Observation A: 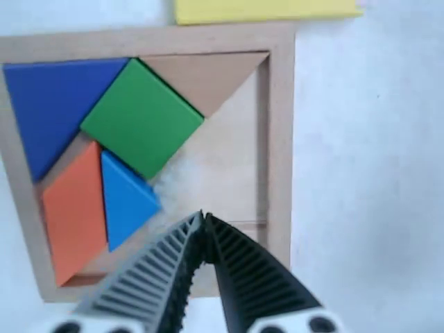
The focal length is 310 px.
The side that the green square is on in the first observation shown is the left.
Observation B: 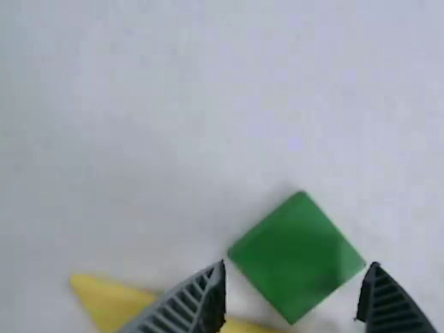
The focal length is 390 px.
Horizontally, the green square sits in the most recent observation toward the right.
